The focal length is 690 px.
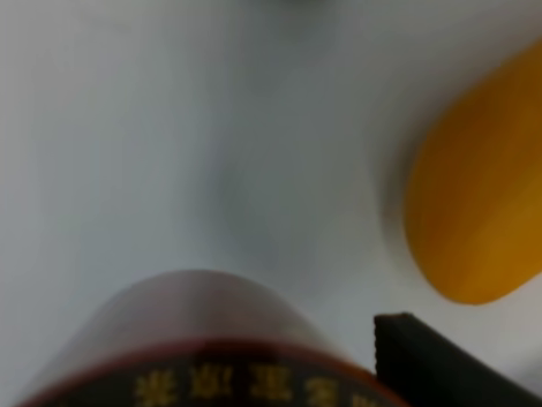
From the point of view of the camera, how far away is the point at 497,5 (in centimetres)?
22.6

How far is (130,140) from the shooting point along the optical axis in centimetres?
22.8

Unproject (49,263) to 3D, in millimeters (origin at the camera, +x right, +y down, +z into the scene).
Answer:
(-72, 19, 226)

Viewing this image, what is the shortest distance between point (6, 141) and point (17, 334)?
2.43 inches

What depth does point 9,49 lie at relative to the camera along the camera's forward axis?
219mm

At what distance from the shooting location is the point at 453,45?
22.7cm

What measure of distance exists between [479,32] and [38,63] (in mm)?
141

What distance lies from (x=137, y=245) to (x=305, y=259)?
55 mm

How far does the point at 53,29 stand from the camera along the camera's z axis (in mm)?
219

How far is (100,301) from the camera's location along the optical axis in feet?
0.74

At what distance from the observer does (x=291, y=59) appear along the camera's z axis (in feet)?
0.75

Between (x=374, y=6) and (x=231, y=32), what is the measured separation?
0.05 metres

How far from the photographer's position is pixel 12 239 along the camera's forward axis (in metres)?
0.23

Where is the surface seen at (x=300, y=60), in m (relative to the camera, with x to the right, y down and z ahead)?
(0.010, -0.047, 0.228)
